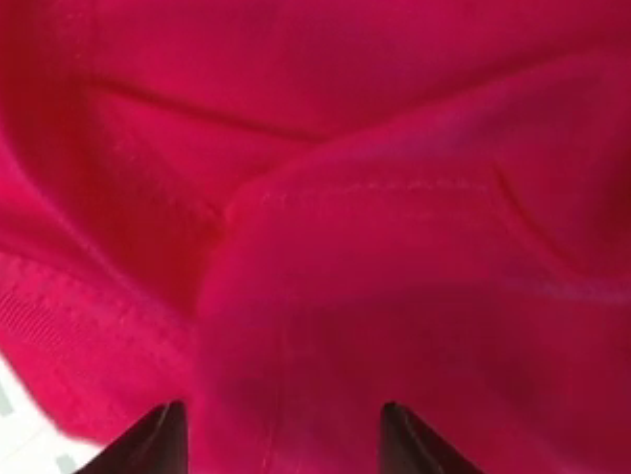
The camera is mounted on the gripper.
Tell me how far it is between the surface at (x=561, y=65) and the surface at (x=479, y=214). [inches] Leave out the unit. 0.8
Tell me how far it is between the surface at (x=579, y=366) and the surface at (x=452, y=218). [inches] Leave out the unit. 1.5
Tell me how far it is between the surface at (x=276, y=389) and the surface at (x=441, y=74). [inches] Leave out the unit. 2.7
